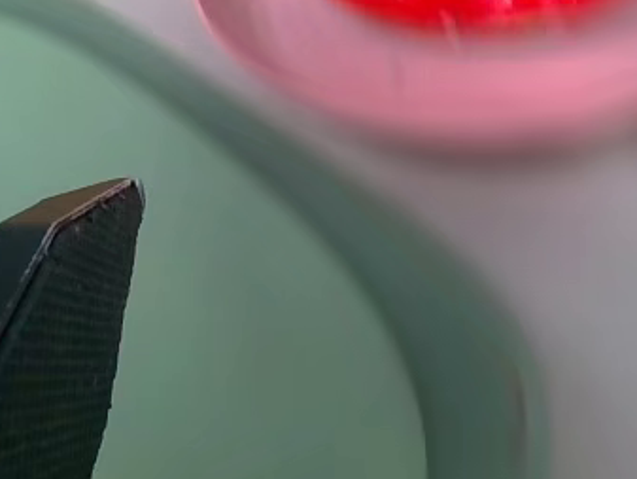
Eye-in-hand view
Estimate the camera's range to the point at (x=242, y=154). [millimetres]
The camera is 219 millimetres from the point at (x=242, y=154).
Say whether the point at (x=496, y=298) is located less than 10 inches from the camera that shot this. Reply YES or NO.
YES.
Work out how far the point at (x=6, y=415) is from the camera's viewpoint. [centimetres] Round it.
Depth: 6 centimetres.
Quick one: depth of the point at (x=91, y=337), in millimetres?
Close to 83 millimetres.
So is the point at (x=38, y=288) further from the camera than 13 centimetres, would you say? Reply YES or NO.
NO.
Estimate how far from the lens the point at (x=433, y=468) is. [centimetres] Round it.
About 16 centimetres from the camera.
